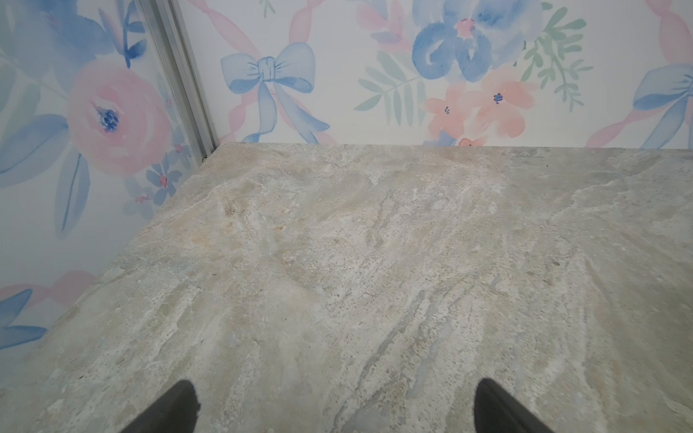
(1) Depth reading at the spot at 316,398? No need to be exact. Write numbers in words.
Solution: One hundred eighty millimetres.
(2) What's the z-distance of the spot at 296,191 from the camera? No need to be exact. Write numbers in words.
Solution: Three hundred sixty-five millimetres.
(3) What's the distance to the spot at 661,97 from the camera position? No need to be exact. Write numbers in words.
Solution: Four hundred one millimetres.
(4) How much distance separates the camera from the spot at 211,50? No need to be exact. Write numbers in words.
Solution: Four hundred twenty-four millimetres.
(5) How far is it from the spot at 205,98 over to the spot at 316,398? No need to be exact. Write numbers in words.
Solution: Four hundred fifty millimetres.
(6) From this vantage point, how far off is the spot at 354,191? No need to be exact. Write numbers in words.
Solution: Three hundred fifty-nine millimetres.
(7) Estimate how far from the lens the spot at 392,357 is. No need to be exact. Write numbers in words.
Solution: One hundred ninety-nine millimetres.
